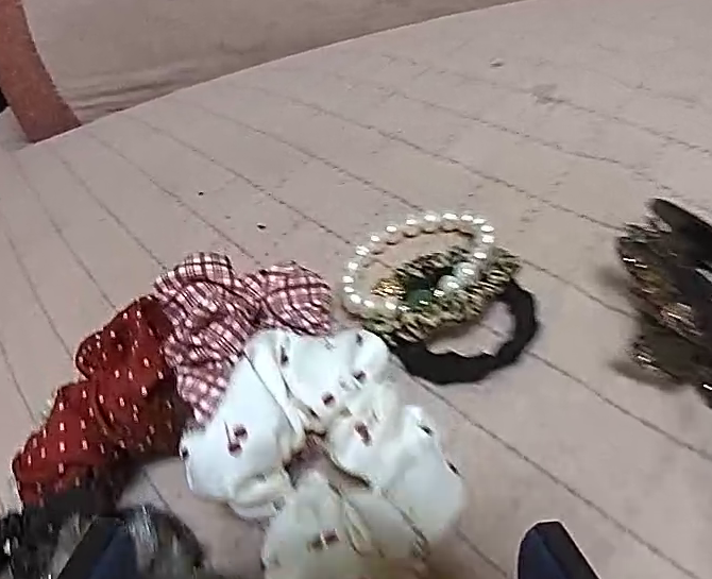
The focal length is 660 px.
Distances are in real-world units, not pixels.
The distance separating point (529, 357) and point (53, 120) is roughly 21.0in.
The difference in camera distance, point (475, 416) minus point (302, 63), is -9.8in.
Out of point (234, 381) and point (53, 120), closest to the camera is point (234, 381).
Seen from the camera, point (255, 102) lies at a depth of 17.3in.
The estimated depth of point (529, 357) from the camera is 9.0in.
